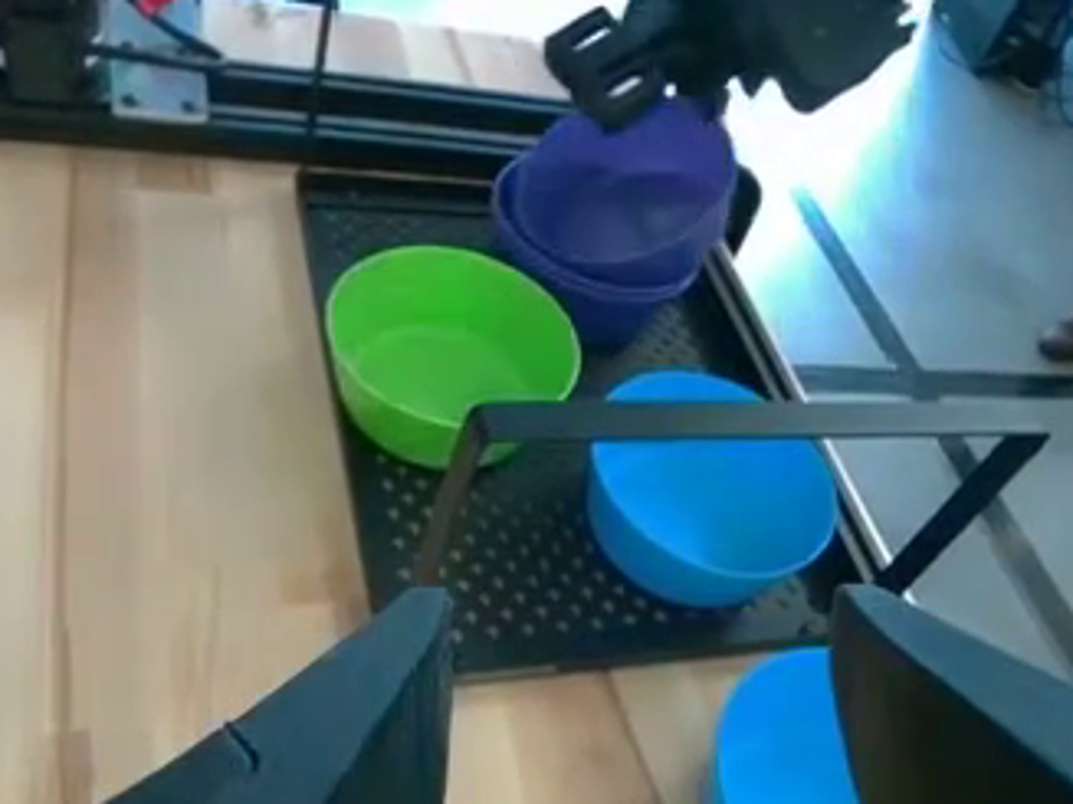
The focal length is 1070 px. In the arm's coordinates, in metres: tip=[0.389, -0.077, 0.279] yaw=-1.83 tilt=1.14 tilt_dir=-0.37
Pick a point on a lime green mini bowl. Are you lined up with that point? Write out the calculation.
Lime green mini bowl: at (451, 333)
Where the gripper would land, going straight down: below the picture
Offset right in the picture ≈ -0.007 m
Offset up in the picture ≈ 0.364 m
Picture right, in the arm's axes = (cos(yaw), sin(yaw)) = (cos(-1.83), sin(-1.83)) = (-0.256, -0.967)
Picture up, in the arm's axes = (-sin(yaw), cos(yaw)) = (0.967, -0.256)
Move = offset right × picture right + offset up × picture up = -0.007 × (-0.256, -0.967) + 0.364 × (0.967, -0.256) = (0.354, -0.086) m
Goal = tip + move = (0.389, -0.077) + (0.354, -0.086) = (0.743, -0.163) m
Length of the move = √(0.354² + (-0.086)²) = 0.364 m
Lined up (within 0.02 m)? 0.364 ≥ 0.02, so no
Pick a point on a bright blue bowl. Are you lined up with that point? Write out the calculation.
Bright blue bowl: at (808, 799)
Where the gripper would land, going straight down: below the picture
Offset right in the picture ≈ 0.165 m
Offset up in the picture ≈ 0.144 m
Picture right, in the arm's axes = (cos(yaw), sin(yaw)) = (cos(-1.83), sin(-1.83)) = (-0.256, -0.967)
Picture up, in the arm's axes = (-sin(yaw), cos(yaw)) = (0.967, -0.256)
Move = offset right × picture right + offset up × picture up = 0.165 × (-0.256, -0.967) + 0.144 × (0.967, -0.256) = (0.097, -0.196) m
Goal = tip + move = (0.389, -0.077) + (0.097, -0.196) = (0.486, -0.273) m
Length of the move = √(0.097² + (-0.196)²) = 0.219 m
Lined up (within 0.02 m)? 0.219 ≥ 0.02, so no
